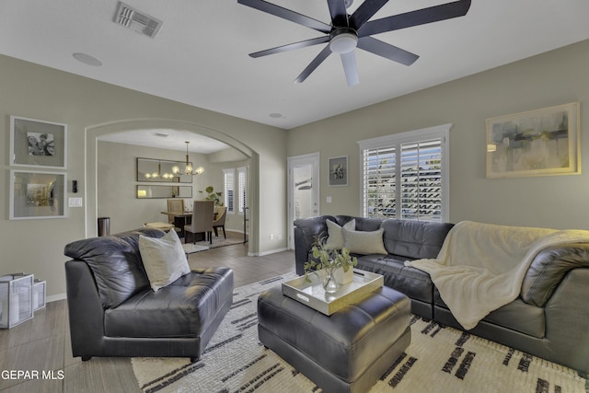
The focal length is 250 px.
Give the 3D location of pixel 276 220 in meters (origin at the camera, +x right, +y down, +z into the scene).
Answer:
(-0.41, 0.54, 5.54)

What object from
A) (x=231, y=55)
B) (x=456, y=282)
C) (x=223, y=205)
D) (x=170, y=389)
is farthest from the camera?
(x=223, y=205)

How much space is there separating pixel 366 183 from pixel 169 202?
599 cm

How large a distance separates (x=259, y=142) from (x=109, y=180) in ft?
15.6

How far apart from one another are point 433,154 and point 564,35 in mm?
1624

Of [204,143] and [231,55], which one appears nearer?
[231,55]

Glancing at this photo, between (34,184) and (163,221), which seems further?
(163,221)

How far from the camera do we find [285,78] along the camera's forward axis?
3246 millimetres

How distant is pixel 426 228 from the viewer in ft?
10.3

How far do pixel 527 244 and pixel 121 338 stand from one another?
3617 millimetres

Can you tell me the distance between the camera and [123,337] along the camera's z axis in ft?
6.05

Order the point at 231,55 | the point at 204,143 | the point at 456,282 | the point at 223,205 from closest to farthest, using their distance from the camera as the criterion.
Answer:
1. the point at 456,282
2. the point at 231,55
3. the point at 204,143
4. the point at 223,205

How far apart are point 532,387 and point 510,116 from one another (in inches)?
107

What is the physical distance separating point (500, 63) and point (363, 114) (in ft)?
6.28

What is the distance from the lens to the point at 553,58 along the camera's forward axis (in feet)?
8.68

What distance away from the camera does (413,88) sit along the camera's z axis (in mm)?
3607

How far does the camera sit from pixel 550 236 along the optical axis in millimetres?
2178

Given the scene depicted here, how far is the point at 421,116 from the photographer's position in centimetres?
364

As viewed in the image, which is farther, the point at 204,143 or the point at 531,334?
the point at 204,143

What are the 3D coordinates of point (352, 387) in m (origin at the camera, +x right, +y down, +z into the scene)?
(0.33, 1.11, 1.42)

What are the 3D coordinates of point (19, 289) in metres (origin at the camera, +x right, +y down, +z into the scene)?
(-2.75, 0.93, 2.46)

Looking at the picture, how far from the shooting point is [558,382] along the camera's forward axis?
165 cm

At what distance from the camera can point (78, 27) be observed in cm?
222
